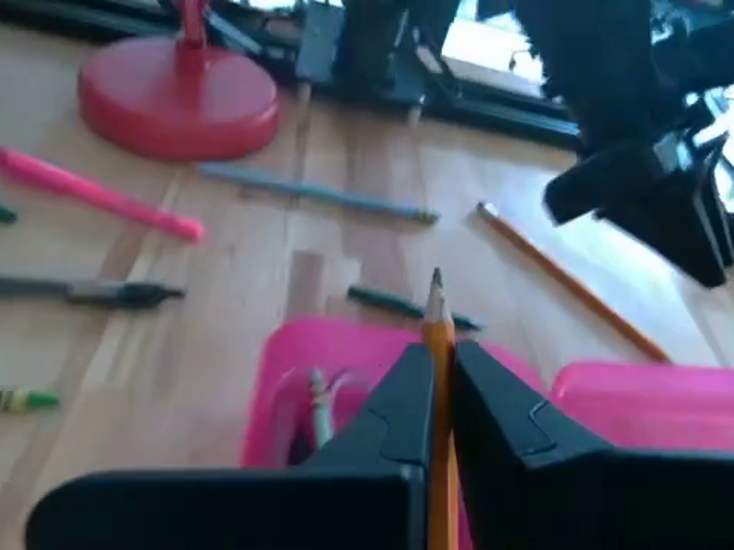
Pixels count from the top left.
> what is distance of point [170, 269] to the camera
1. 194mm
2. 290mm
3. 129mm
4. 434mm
2.
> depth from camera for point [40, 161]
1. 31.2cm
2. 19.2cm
1.
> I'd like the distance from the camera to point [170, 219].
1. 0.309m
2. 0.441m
1.
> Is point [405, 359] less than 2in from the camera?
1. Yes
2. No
2.
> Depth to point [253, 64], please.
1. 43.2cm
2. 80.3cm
1.
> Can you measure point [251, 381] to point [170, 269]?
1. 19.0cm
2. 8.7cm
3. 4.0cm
2.
